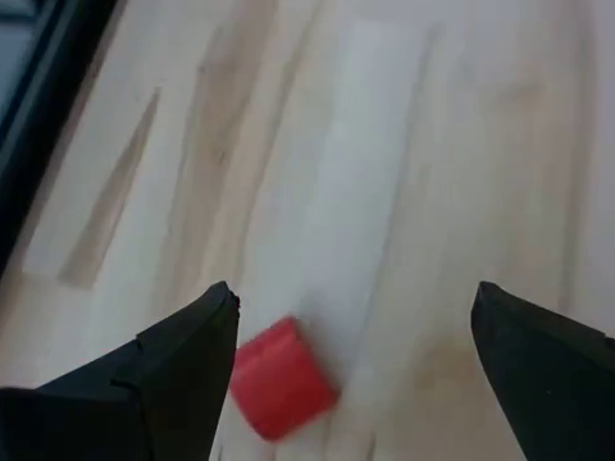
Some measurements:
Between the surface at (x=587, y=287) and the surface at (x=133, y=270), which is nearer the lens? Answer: the surface at (x=587, y=287)
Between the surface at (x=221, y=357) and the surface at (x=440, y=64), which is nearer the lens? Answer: the surface at (x=221, y=357)
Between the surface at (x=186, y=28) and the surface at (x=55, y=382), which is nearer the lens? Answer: the surface at (x=55, y=382)
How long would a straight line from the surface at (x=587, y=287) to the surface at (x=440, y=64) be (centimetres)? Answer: 11.1 cm
